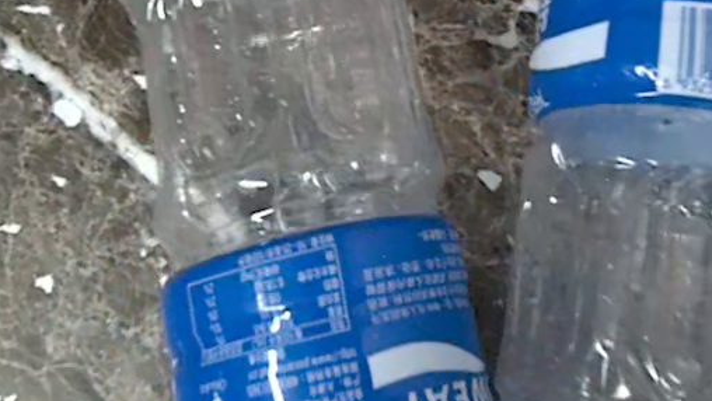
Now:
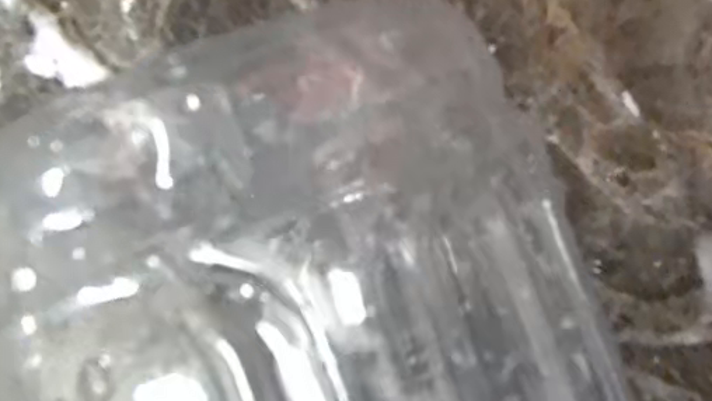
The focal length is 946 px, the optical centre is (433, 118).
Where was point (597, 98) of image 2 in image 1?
hidden
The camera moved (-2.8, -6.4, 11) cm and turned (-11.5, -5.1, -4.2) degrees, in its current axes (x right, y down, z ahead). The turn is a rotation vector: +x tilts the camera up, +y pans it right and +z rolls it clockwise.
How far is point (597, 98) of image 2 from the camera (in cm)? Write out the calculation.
In image 1: hidden, so can't triangulate
Depth by eye ≈ 13.5 cm
